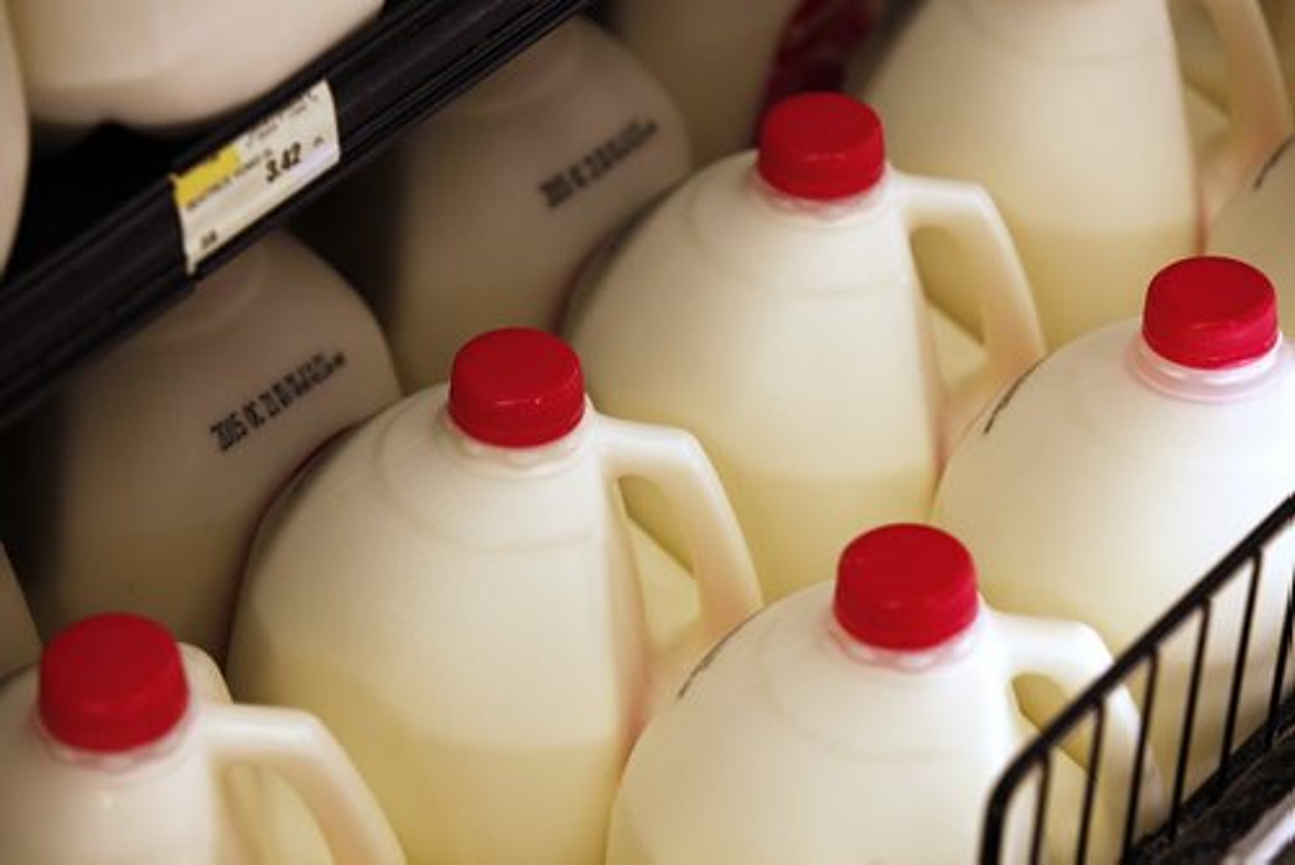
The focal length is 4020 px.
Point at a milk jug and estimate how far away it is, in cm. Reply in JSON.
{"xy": [804, 332], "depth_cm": 123.2}
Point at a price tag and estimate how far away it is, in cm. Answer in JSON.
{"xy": [255, 172], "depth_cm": 107.9}
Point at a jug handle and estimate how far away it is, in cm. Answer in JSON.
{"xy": [988, 286], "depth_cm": 129.1}
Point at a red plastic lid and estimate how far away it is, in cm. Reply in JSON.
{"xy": [112, 685], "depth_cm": 106.1}
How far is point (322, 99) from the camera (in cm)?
109.4
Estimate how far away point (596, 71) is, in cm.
134.9
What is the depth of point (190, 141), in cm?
107.4
